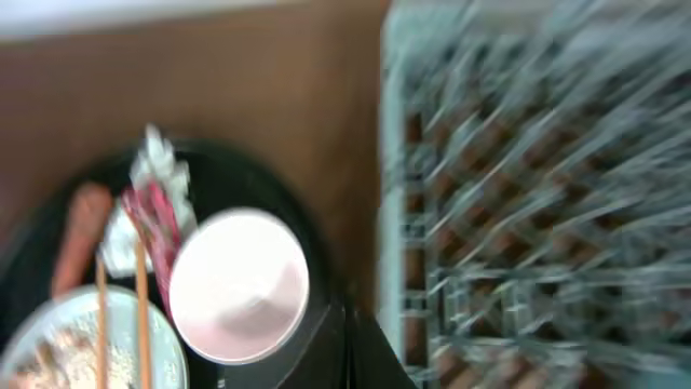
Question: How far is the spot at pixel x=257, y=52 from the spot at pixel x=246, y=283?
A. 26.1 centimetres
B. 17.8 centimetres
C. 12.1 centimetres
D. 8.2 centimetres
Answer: A

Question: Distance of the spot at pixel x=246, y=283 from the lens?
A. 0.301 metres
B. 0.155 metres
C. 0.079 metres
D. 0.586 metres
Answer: A

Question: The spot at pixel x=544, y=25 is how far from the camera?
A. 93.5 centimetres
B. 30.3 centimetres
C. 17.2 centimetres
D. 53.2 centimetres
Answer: B

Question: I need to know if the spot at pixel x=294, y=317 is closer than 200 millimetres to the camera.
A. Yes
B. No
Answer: B

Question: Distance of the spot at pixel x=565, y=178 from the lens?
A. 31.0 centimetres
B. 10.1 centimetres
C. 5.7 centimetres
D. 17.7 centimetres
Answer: A

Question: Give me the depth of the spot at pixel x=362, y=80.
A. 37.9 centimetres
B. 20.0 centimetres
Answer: A

